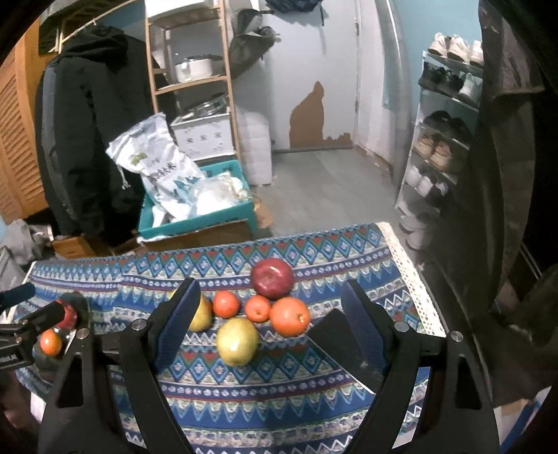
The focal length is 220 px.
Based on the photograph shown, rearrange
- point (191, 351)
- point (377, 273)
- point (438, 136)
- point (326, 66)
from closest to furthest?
point (191, 351) < point (377, 273) < point (438, 136) < point (326, 66)

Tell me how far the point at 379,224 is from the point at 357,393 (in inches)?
13.91

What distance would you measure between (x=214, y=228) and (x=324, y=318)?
40.1 cm

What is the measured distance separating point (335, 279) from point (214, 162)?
2.073 ft

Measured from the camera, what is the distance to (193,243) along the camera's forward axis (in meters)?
0.615

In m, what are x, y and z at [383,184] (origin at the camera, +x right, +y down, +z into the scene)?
(0.756, -0.274, 1.277)

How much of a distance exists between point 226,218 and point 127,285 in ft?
1.072

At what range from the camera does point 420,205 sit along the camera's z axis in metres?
0.926

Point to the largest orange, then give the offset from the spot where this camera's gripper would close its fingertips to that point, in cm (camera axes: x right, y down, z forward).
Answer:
(289, 316), offset (2.7, 9.5, 16.5)

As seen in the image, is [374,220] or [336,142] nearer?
[374,220]

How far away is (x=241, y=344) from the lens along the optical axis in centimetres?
26.1

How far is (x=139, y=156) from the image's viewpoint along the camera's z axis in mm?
518

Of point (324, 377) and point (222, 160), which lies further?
point (222, 160)

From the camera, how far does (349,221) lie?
1041 mm

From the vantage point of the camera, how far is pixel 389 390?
0.137 ft

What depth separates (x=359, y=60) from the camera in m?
1.189

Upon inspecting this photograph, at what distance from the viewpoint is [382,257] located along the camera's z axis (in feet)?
1.279

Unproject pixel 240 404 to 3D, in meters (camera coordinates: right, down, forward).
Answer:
(-0.042, 0.256, 0.227)
